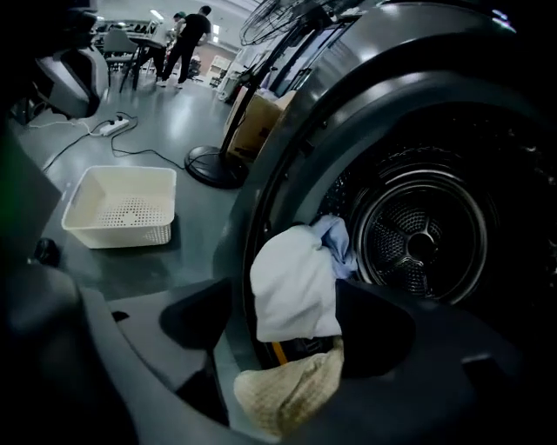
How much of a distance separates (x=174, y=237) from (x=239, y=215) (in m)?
0.369

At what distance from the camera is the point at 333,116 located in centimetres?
10.0

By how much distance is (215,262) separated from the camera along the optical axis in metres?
0.384

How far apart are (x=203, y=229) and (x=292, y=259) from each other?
0.491 metres

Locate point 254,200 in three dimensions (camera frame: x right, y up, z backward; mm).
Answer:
(-40, 25, -189)

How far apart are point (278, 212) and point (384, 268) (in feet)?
1.672

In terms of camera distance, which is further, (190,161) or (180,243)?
(190,161)

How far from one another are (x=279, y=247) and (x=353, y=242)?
455 mm

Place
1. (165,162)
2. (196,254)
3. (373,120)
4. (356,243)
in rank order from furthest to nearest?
1. (165,162)
2. (356,243)
3. (196,254)
4. (373,120)

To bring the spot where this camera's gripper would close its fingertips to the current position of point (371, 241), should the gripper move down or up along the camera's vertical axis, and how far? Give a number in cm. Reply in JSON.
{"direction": "down", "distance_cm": 4.2}

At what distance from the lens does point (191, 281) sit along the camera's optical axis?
14.02 inches

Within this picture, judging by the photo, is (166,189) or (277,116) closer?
(166,189)

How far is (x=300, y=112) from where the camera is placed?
0.124 meters

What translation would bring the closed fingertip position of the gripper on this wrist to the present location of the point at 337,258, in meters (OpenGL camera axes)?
(0.083, -0.004, -0.062)

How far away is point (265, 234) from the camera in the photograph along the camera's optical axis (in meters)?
0.176

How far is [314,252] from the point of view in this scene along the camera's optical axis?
5.60 inches

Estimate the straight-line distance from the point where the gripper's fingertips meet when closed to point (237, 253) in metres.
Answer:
0.141

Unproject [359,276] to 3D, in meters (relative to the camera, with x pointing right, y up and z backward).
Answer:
(0.308, -0.235, -0.448)

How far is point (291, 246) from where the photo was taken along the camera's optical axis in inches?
5.47

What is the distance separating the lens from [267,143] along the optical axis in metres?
0.178

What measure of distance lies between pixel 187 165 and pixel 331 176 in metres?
0.770

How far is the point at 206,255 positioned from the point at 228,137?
0.623m

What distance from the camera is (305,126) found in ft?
0.399

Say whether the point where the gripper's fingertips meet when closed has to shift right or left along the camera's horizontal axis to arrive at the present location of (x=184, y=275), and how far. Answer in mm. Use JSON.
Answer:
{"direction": "left", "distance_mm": 311}

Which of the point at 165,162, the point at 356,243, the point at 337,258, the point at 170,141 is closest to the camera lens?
the point at 337,258

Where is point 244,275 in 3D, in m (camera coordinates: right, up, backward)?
(-0.059, -0.094, -0.197)
